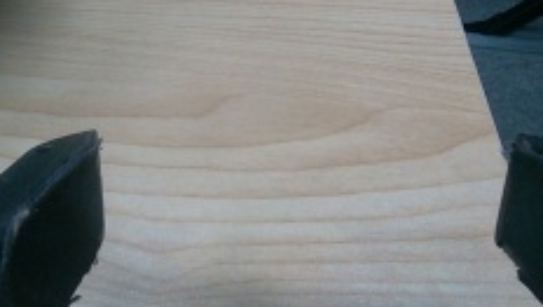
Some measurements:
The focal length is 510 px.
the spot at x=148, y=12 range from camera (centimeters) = 21.9
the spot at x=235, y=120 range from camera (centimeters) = 17.5
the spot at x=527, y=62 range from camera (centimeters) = 123.6
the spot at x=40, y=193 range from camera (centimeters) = 7.0
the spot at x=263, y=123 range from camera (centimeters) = 17.5
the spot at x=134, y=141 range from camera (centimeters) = 16.6
